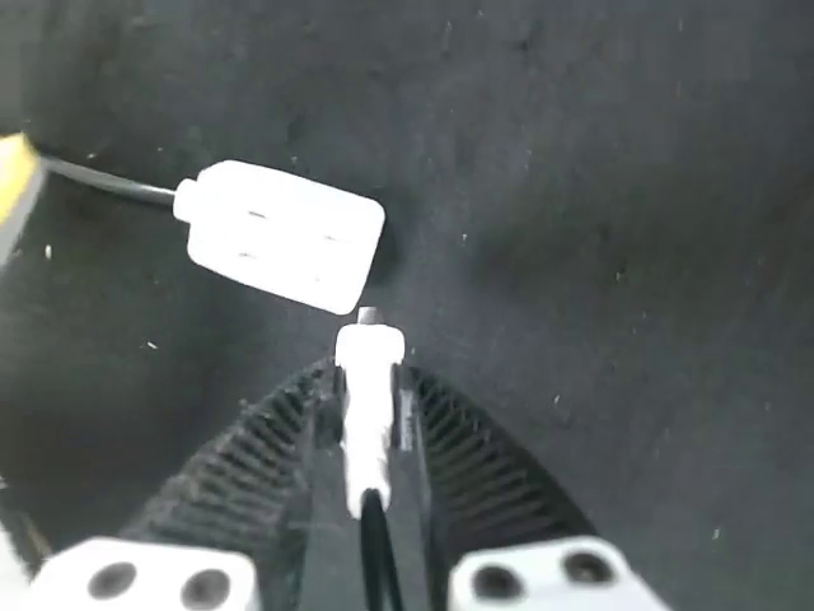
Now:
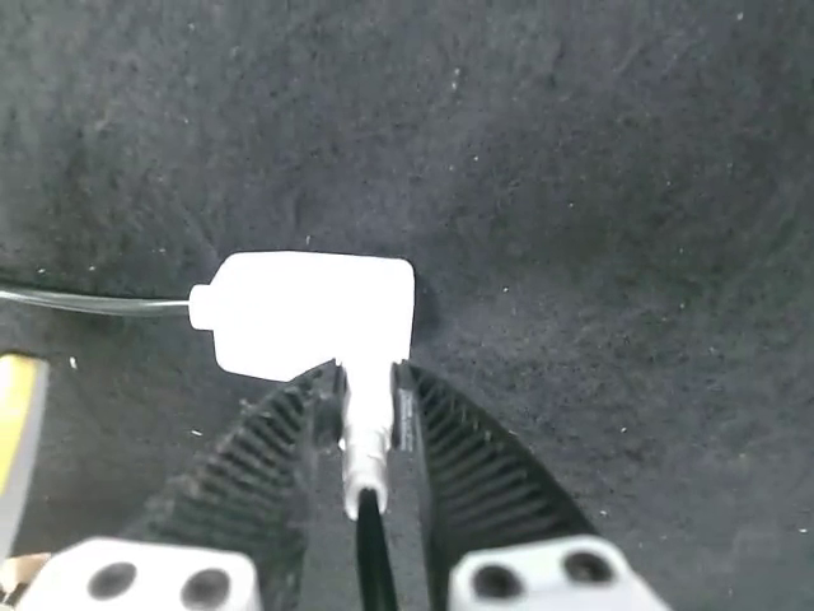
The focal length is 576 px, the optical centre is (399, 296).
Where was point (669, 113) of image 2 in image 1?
[617, 99]
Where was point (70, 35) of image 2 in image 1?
out of view
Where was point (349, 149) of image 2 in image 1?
[346, 81]
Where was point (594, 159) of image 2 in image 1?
[552, 129]
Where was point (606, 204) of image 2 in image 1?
[557, 172]
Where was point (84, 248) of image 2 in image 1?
[92, 132]
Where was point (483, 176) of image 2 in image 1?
[457, 127]
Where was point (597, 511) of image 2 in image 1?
hidden
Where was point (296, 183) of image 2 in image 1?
[295, 104]
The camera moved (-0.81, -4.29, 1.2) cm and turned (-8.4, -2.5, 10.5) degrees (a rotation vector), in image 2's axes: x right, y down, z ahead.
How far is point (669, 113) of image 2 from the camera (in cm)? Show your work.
Match in image 1: (617, 99)
Lens distortion: small
Without the rotation = (617, 99) rotated by (8.4, 2.5, -10.5) degrees = (611, -48)
Shift in y = -48 - 113 = -161 px
Pixels from centre = -48 - 296 = -344 px
Depth = (focal length × move down - pixels from centre × move ahead) / shift = (576 × (-4.29) - (-344) × 1.2) / (-161) = (-2471.04 - (-412.8)) / (-161) = -2058.24 / (-161) = 12.8 cm
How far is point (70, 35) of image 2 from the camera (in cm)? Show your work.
Match in image 1: out of view, so can't triangulate
Depth ≈ 12.6 cm
